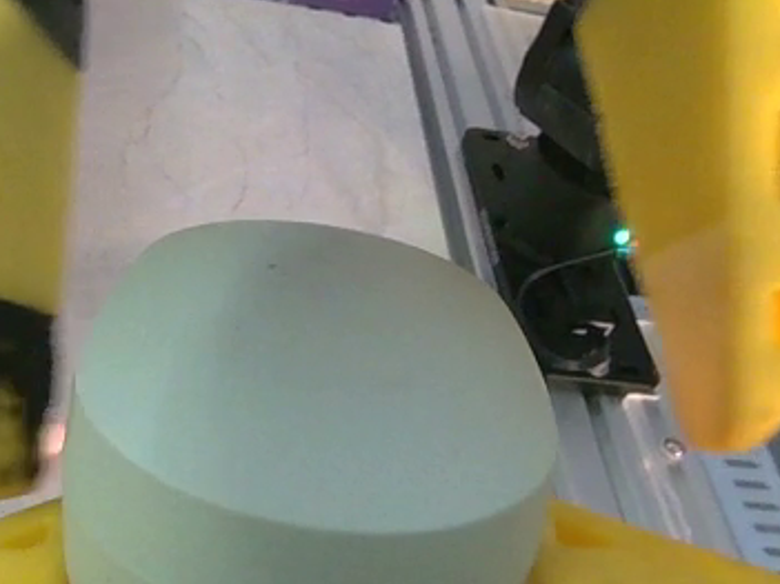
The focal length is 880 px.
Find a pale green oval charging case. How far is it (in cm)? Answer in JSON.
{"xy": [307, 456], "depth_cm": 6.4}
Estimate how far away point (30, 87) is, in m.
0.10
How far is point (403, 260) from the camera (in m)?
0.09
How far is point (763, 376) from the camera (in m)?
0.07
